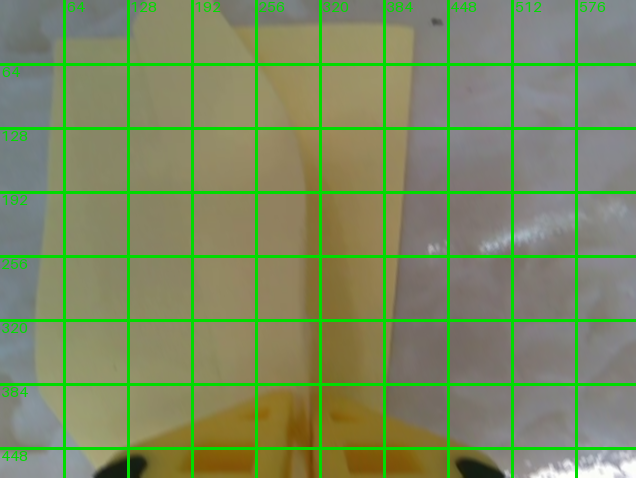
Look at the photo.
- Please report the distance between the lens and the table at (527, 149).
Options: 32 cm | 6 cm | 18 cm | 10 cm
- 10 cm
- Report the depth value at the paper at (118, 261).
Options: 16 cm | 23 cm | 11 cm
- 11 cm
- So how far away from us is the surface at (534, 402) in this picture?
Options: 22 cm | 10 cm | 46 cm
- 10 cm
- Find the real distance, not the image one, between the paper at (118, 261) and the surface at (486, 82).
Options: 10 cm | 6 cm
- 10 cm
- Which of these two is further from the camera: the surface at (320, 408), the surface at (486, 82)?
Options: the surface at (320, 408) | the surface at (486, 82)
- the surface at (486, 82)
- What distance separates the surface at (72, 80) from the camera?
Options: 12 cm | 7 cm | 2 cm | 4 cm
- 12 cm
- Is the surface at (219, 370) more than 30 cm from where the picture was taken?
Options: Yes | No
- No
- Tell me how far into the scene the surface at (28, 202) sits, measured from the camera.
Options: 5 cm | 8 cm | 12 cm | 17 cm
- 12 cm
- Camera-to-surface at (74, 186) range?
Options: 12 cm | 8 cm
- 12 cm
